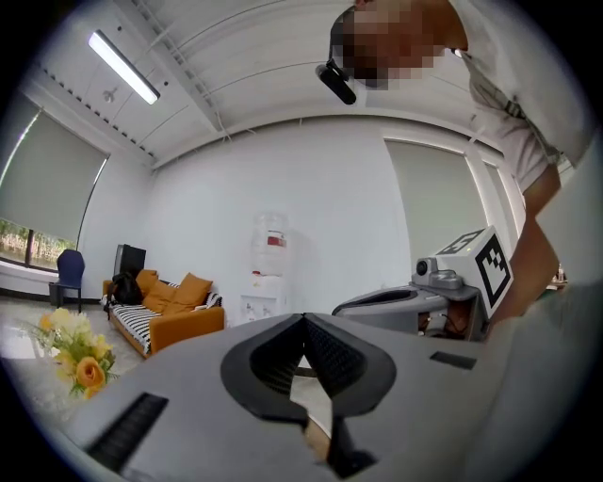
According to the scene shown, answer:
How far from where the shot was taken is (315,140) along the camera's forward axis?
147.0cm

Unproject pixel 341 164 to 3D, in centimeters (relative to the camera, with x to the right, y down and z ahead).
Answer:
(40.8, -79.5, 133.2)

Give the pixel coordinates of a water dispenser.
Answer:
(266, 267)

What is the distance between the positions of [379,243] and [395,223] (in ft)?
0.810

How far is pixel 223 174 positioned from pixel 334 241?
160.6 cm

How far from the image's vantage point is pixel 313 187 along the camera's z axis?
1317 mm

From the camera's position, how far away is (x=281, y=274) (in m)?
1.019

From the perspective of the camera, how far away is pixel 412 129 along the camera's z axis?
132.5 cm

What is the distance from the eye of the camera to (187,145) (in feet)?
5.848

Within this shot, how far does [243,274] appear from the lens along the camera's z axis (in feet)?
4.052

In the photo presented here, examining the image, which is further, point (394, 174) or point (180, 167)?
point (180, 167)

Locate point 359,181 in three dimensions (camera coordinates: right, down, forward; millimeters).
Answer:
(556, -581, 1259)

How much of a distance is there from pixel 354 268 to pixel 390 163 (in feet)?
3.884

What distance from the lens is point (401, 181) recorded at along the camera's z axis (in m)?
1.300

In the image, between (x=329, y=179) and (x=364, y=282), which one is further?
(x=329, y=179)

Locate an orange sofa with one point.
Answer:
(173, 316)

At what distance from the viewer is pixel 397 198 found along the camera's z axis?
1.163 meters

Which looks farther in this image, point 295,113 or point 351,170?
point 295,113

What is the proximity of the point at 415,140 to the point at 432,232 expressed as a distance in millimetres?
1337
